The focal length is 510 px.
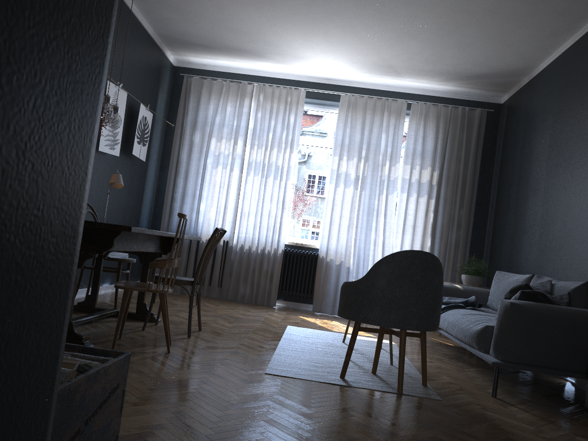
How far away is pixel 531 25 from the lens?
14.9 feet

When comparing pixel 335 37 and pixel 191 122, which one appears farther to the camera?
pixel 191 122

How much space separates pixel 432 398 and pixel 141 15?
4786mm

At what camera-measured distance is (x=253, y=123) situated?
6487mm

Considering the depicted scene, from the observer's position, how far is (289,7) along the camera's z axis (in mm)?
4821

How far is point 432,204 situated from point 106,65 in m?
5.65

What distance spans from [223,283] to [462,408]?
13.5 ft

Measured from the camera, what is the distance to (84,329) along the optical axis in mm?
3419

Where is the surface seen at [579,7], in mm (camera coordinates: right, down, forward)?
(2327, -1807, 4155)

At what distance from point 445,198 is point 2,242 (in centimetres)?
602

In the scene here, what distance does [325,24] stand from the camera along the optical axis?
16.6ft

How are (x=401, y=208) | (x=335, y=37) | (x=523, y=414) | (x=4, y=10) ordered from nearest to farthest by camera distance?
(x=4, y=10) < (x=523, y=414) < (x=335, y=37) < (x=401, y=208)

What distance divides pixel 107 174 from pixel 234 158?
1745mm

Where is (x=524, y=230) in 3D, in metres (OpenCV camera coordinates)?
(2.37, 0.02, 5.23)

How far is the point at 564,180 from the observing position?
4.48m

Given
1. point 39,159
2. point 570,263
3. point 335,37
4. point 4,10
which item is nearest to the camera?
point 4,10

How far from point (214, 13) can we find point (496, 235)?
13.2 feet

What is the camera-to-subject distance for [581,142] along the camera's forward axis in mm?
4264

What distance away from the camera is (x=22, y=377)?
857mm

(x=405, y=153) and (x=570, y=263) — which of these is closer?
(x=570, y=263)

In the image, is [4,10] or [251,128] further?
[251,128]

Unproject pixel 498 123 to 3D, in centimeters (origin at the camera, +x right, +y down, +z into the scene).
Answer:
(261, -134, 649)

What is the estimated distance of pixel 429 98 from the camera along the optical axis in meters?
6.56
